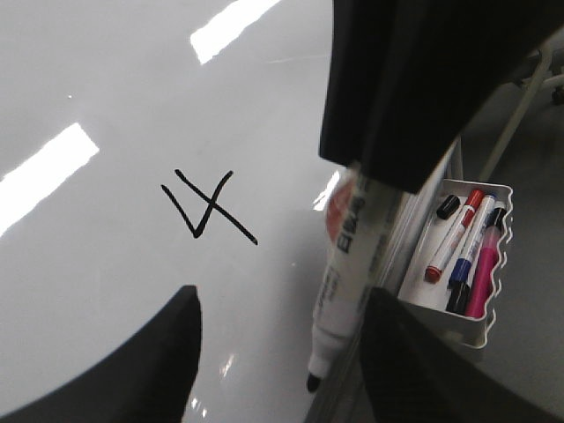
Give me the range from the camera to the spot at (419, 16). Give it in cm. Number only.
Answer: 11.0
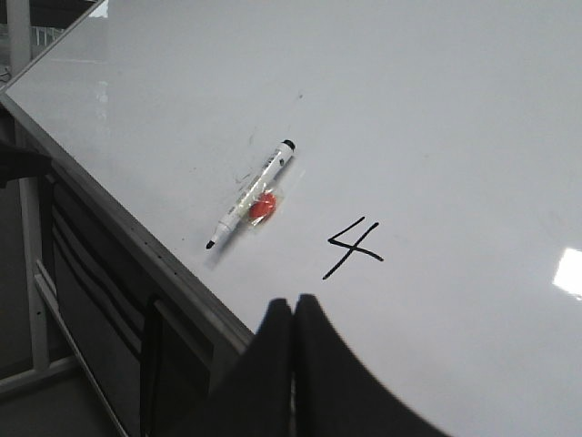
Give me the range from the camera to the spot at (322, 200). Give it in cm. Number only.
Answer: 40.2
